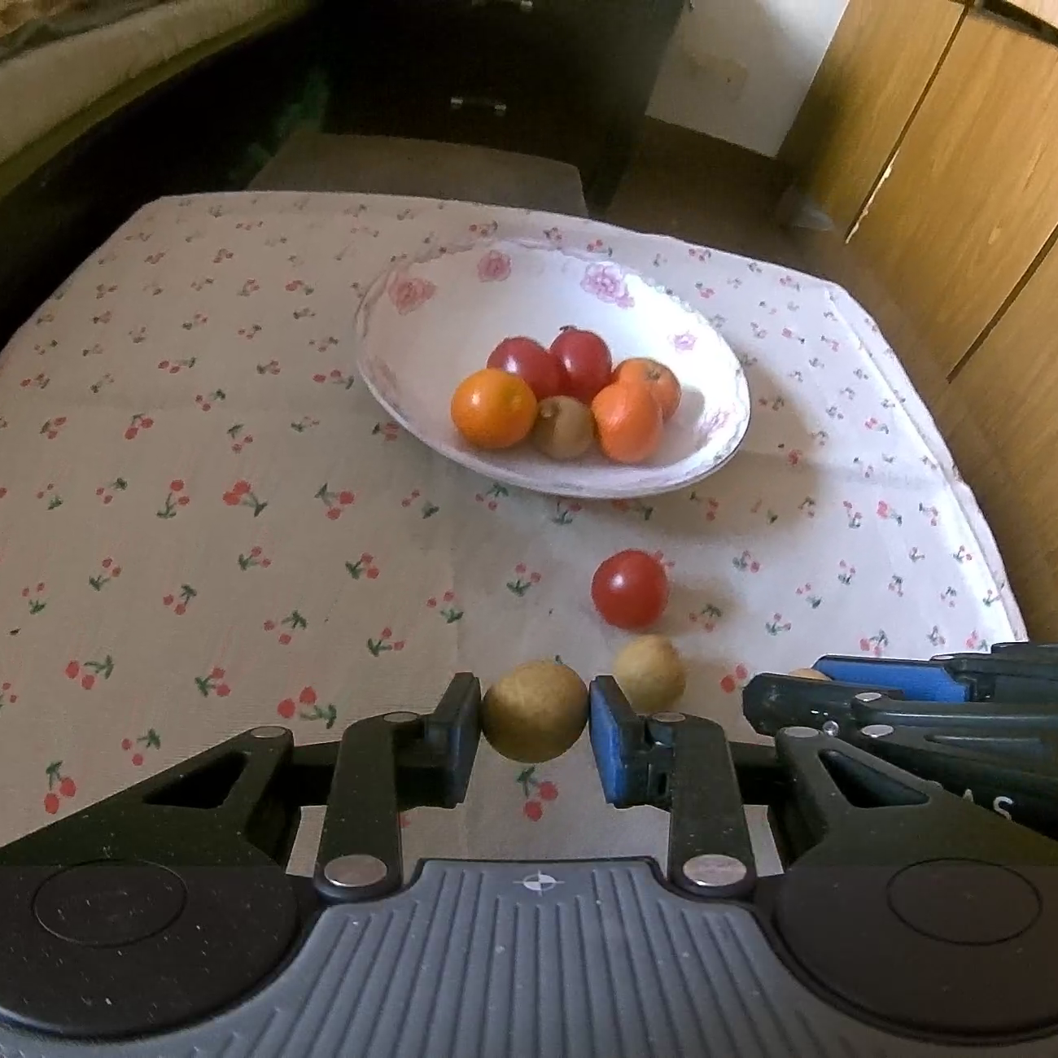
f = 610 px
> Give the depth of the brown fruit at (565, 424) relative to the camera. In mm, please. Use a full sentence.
From where the picture was taken, the brown fruit at (565, 424) is about 243mm away.
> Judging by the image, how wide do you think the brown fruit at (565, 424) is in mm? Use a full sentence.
The real width of the brown fruit at (565, 424) is roughly 24mm.
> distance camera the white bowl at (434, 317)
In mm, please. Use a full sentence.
Measured from the camera, the white bowl at (434, 317) is 289mm away.
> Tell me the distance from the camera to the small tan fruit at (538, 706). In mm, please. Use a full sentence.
From where the picture was taken, the small tan fruit at (538, 706) is about 143mm away.
